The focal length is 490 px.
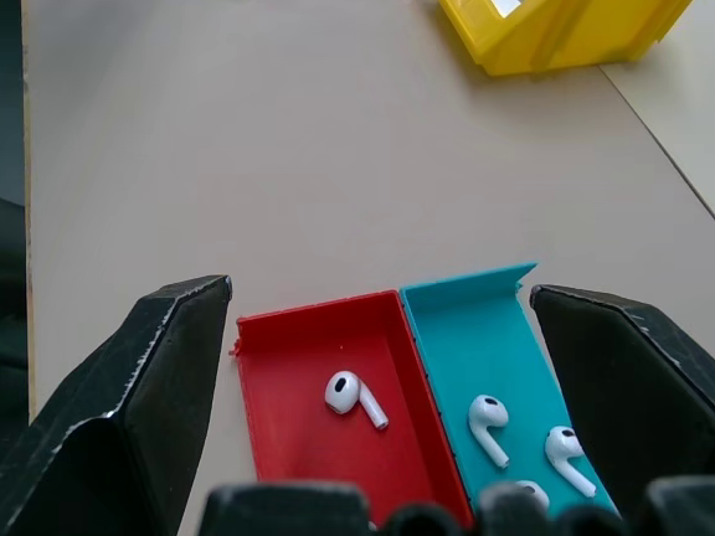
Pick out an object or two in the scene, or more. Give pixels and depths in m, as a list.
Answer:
- tiny earbuds [359,397]: 0.211 m

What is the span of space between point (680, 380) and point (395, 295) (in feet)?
0.480

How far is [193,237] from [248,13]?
0.626ft

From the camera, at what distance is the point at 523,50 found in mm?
314

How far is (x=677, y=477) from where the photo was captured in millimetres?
66

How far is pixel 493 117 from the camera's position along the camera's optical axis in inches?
12.68

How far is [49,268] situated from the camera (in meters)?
0.228

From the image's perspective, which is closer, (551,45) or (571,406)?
(571,406)

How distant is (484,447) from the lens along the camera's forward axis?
207mm

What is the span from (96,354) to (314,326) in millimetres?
151

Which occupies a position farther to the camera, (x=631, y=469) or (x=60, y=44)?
(x=60, y=44)

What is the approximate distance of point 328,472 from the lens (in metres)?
0.199

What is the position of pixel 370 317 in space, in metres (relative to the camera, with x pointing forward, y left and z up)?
(0.219, -0.006, -0.022)

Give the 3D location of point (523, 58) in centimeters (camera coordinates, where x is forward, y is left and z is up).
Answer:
(32.3, -11.0, 13.9)

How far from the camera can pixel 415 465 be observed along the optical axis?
20.5 centimetres

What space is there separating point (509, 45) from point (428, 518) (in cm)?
31.5

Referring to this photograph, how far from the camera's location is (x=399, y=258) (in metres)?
0.258

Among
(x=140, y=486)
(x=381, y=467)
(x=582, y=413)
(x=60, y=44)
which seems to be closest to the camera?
(x=140, y=486)
